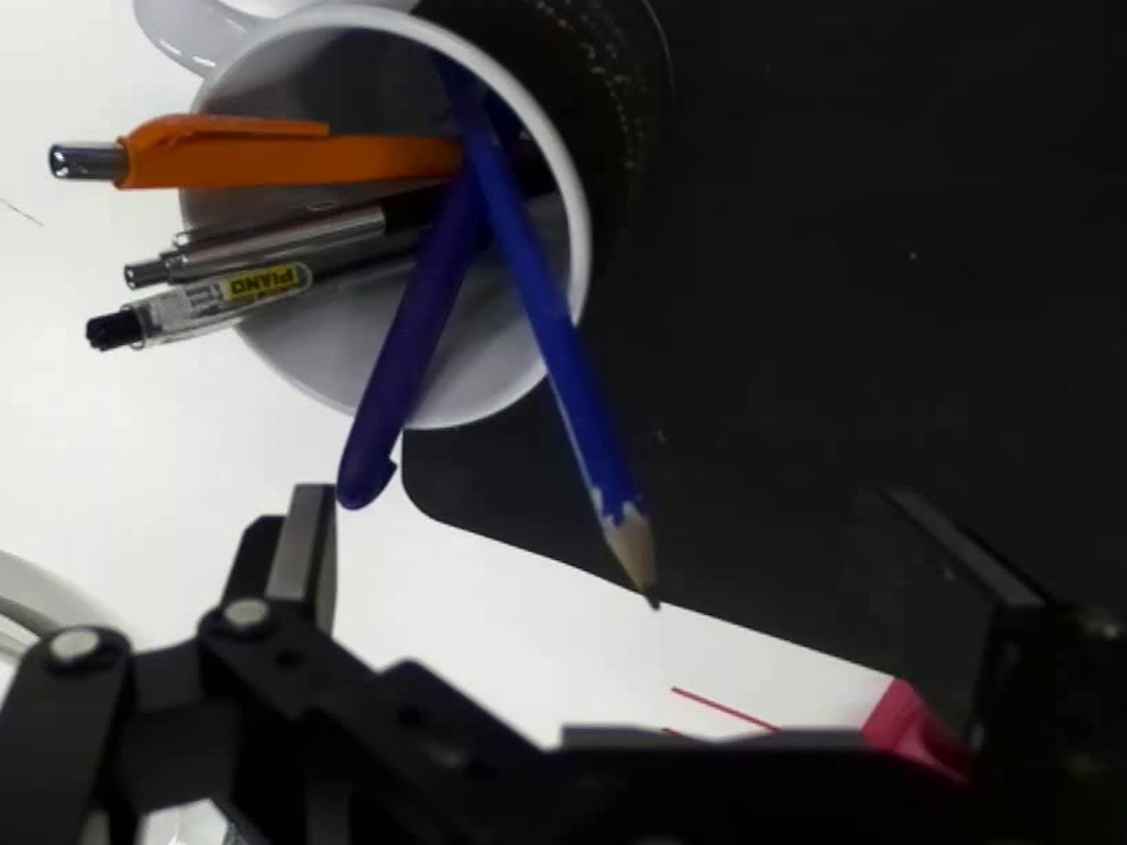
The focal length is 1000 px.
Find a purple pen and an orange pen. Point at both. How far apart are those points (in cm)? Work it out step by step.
Purple pen: at (416, 328), depth ≈ 21.5 cm
Orange pen: at (296, 161), depth ≈ 20.3 cm
Offset in the image plane ≈ 4.1 cm
Depth offset = 21.5 - 20.3 = 1.2 cm
Total distance = √(offset in the image plane² + depth offset²) = √(4.1² + 1.2²) = 4.3 cm
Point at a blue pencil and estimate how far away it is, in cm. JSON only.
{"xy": [560, 328], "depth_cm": 18.1}
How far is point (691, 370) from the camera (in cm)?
30.4
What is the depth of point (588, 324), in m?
0.31
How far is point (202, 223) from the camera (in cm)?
21.1
